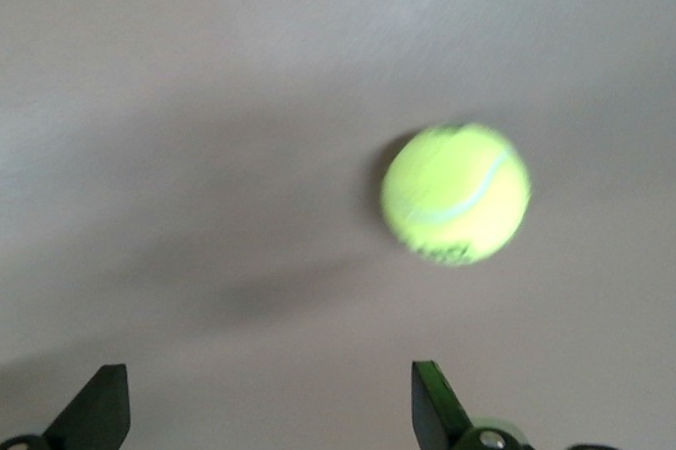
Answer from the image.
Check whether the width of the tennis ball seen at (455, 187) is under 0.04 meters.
no
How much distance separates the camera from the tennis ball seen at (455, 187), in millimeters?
It's 220 millimeters away.
